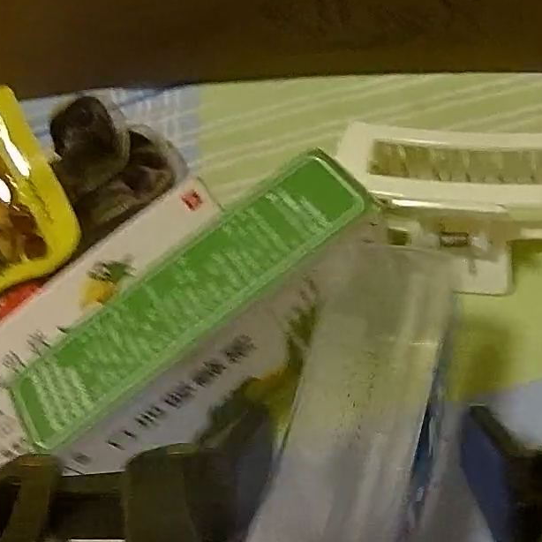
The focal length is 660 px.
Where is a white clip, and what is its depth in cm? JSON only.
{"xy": [468, 196], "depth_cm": 20.2}
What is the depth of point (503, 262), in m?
0.21
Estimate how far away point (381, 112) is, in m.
0.26
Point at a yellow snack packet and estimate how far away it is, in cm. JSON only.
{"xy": [22, 223], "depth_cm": 22.4}
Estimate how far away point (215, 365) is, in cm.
17.2
